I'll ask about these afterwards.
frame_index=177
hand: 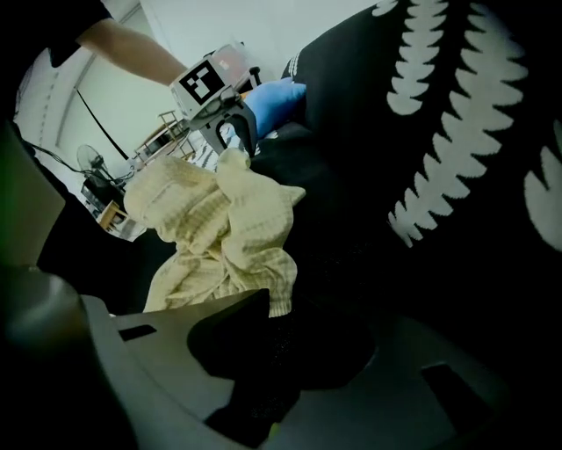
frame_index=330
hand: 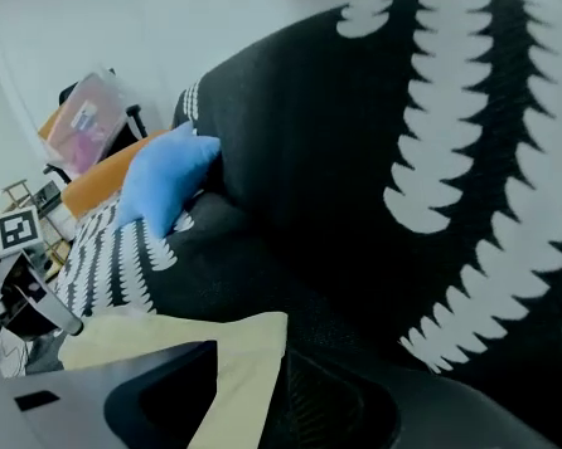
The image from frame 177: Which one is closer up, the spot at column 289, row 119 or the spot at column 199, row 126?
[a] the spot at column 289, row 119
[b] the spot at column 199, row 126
b
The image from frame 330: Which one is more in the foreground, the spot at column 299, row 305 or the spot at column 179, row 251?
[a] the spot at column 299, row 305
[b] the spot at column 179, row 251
a
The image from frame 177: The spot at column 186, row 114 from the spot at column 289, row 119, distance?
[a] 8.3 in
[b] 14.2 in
b
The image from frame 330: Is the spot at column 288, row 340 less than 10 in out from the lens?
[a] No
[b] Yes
b
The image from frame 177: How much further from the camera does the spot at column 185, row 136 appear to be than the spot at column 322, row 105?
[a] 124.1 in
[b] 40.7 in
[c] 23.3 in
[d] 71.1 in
b
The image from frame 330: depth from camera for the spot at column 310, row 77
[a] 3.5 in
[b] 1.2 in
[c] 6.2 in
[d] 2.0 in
c
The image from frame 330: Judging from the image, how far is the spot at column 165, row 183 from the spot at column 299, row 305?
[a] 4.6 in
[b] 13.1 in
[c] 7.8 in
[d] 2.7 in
b
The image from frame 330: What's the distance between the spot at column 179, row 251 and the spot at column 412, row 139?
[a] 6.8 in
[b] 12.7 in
b
